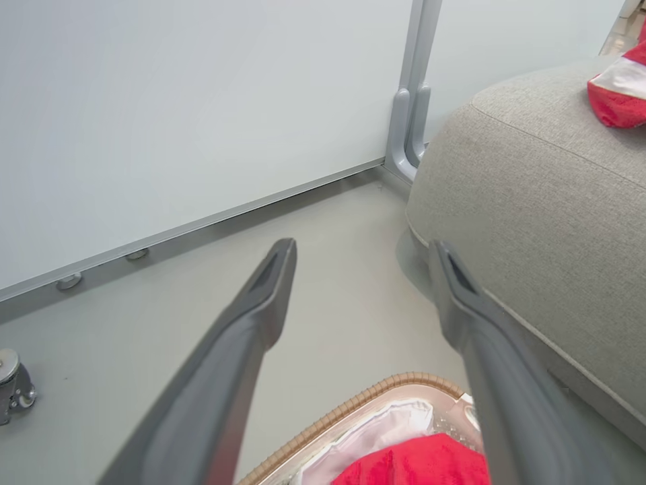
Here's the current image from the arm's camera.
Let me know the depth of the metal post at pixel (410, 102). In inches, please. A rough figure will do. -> ~27 in
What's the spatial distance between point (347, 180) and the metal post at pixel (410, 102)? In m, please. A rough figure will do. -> ~0.24 m
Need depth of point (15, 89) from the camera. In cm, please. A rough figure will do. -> ~35 cm
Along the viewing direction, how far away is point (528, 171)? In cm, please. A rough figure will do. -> ~35 cm
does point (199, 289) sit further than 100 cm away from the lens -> no
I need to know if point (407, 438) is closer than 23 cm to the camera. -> no
